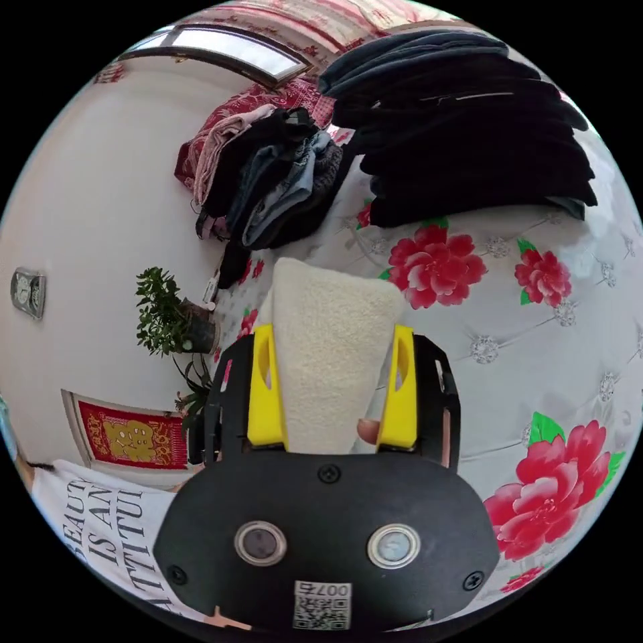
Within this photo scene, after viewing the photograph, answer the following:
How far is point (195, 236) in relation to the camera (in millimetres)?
1171

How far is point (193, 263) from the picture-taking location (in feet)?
4.026

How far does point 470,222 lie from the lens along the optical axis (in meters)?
0.235

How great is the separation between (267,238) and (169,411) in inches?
67.93

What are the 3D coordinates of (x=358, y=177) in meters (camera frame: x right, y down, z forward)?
(0.124, -0.476, 0.483)

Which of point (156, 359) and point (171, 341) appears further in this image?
point (156, 359)

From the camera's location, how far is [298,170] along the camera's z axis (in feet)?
1.168

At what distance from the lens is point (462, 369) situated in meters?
0.200

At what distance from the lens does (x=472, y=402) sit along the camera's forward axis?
17.9 cm

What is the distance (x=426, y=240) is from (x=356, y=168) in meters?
0.443

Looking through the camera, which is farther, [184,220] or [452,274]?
[184,220]

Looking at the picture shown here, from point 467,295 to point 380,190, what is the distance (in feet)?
0.804

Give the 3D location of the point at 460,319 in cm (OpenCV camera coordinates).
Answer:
(20.7, -1.1, 23.1)

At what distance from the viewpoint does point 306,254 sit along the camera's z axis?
562 mm

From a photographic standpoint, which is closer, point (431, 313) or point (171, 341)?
point (431, 313)

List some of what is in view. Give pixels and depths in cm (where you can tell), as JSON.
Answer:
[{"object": "potted plant", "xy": [168, 314], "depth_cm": 81.2}, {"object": "sweater", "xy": [328, 347]}, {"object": "bed cover", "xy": [535, 347]}]

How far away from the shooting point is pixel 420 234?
0.304 meters

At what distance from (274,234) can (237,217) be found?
0.446 feet
